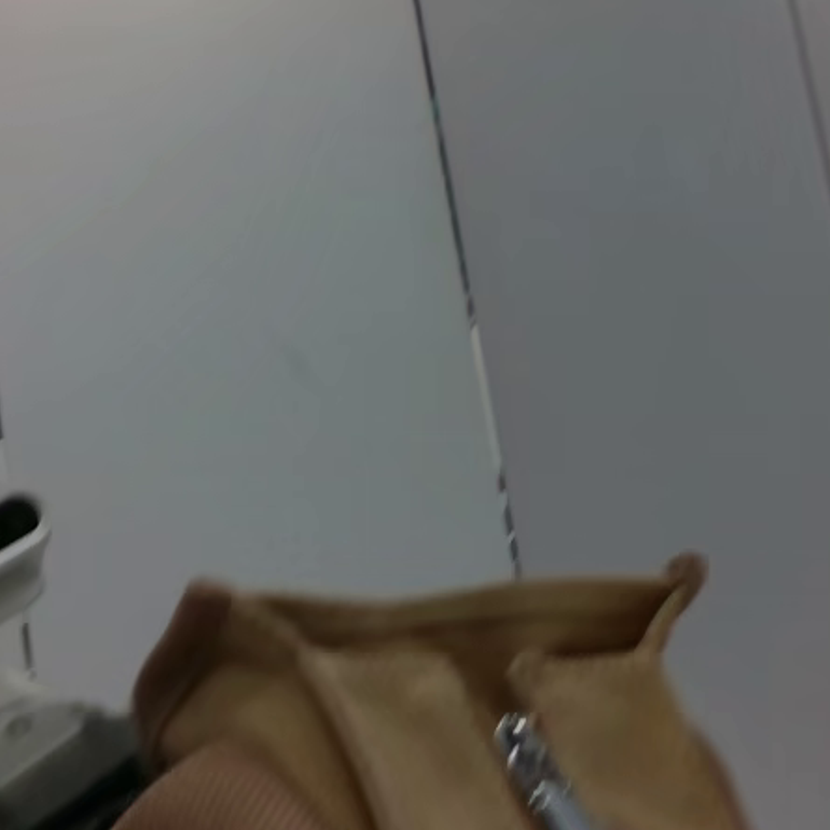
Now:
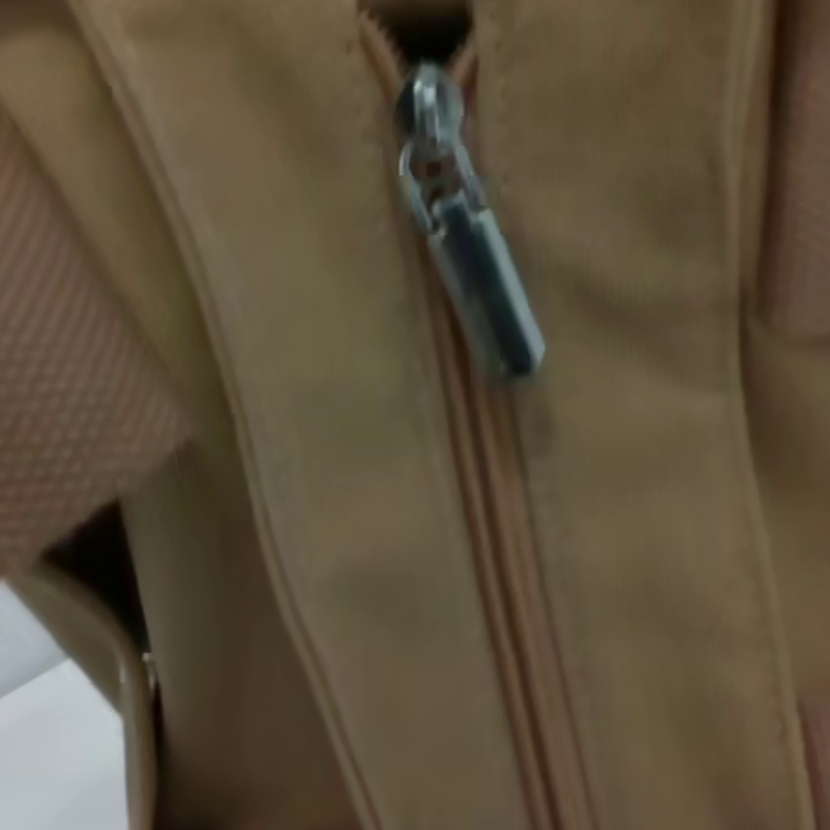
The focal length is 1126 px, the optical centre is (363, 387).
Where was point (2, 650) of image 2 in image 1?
out of view
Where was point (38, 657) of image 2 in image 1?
out of view
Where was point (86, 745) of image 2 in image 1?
out of view
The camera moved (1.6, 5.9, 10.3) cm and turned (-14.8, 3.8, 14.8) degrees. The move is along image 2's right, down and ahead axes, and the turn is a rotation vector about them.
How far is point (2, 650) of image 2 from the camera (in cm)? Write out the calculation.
In image 1: out of view, so can't triangulate
Depth by eye ≈ 74.6 cm
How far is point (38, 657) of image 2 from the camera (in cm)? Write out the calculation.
In image 1: out of view, so can't triangulate
Depth by eye ≈ 75.6 cm
